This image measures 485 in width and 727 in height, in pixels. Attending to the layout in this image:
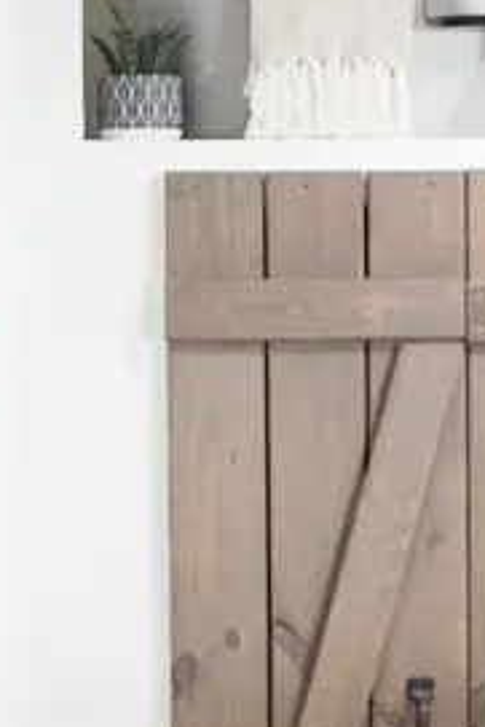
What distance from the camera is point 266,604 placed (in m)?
3.91

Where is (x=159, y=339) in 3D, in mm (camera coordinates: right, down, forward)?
(-122, -35, 3936)

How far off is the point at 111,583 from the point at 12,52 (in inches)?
32.5

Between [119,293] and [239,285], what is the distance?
187mm

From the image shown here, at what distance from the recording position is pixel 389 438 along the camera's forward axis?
12.7 ft

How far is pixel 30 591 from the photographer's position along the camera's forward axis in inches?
152

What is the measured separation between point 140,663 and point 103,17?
3.39 feet

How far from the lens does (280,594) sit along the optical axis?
12.8 ft

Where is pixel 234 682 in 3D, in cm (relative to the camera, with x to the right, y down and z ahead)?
(-1, 47, 391)

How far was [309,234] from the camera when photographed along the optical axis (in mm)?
3907

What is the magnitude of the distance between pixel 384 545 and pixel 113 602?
1.35 ft

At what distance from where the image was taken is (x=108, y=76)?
4017 mm

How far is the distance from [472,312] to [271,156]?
1.23 feet

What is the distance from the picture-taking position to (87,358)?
12.9ft

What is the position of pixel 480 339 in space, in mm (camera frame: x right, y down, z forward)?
(348, -35, 3893)

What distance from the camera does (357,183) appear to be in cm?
392

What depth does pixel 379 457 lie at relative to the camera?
3881 mm

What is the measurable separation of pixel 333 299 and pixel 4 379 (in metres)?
0.64
